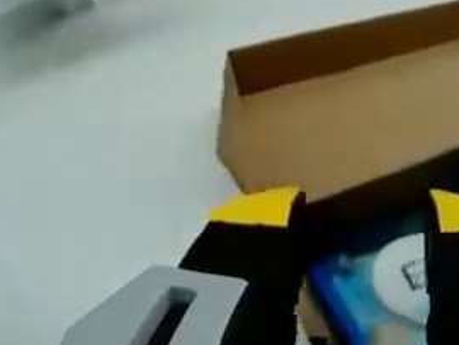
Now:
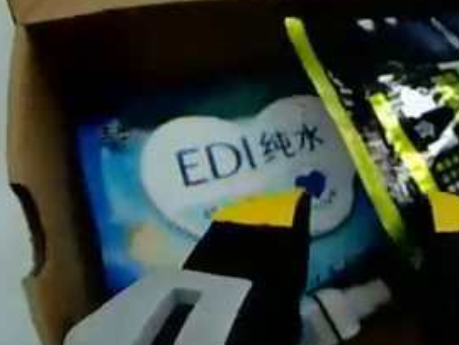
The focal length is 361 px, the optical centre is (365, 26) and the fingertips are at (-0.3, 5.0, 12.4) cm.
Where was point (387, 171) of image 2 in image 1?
out of view
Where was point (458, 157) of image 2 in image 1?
out of view
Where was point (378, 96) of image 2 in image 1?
out of view
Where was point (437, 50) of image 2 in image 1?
out of view
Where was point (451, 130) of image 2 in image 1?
out of view
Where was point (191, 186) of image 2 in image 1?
[417, 289]
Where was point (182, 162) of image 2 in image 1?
[407, 273]
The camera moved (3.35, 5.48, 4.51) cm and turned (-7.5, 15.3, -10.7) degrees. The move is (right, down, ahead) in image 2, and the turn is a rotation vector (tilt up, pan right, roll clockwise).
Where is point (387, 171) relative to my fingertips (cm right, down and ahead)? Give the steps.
Same point in image 1: out of view, so can't triangulate
Depth ≈ 12.6 cm
Right of the camera ≈ 0.8 cm
Down from the camera ≈ 5.4 cm
Offset = (right, down, depth) - fingertips = (0.8, 5.4, 12.6) - (-0.3, 5.0, 12.4) = (1.1, 0.4, 0.2) cm
Between the fingers? yes
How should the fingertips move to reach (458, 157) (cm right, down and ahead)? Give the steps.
Same point in image 1: out of view, so can't triangulate
Depth ≈ 14.2 cm
Right of the camera ≈ 3.9 cm
Down from the camera ≈ 5.5 cm
Offset = (right, down, depth) - fingertips = (3.9, 5.5, 14.2) - (-0.3, 5.0, 12.4) = (4.2, 0.5, 1.8) cm
Between the fingers? no
